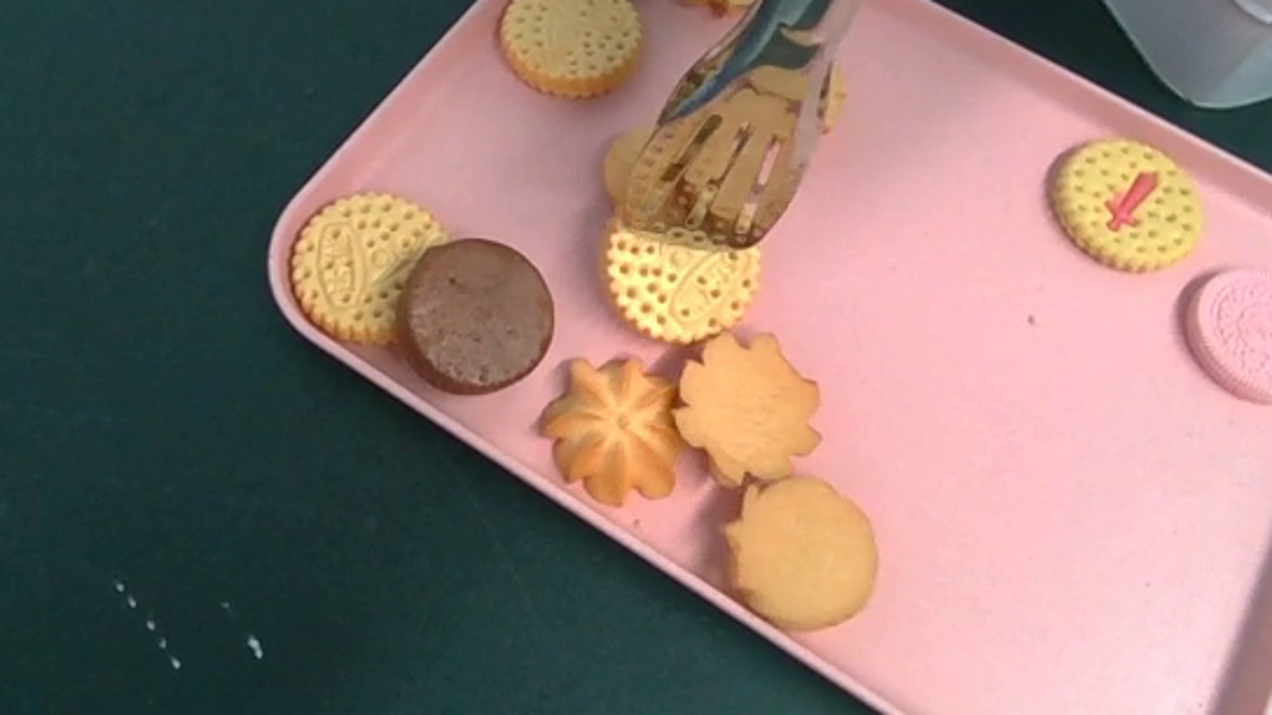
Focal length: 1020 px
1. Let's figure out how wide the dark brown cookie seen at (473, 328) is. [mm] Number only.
43
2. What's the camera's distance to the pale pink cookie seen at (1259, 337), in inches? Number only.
12.3
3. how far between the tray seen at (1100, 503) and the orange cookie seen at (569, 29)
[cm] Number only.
22.1
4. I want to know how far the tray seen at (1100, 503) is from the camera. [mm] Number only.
293
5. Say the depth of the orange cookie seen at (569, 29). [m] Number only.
0.341
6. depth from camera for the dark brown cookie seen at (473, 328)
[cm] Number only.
28.2
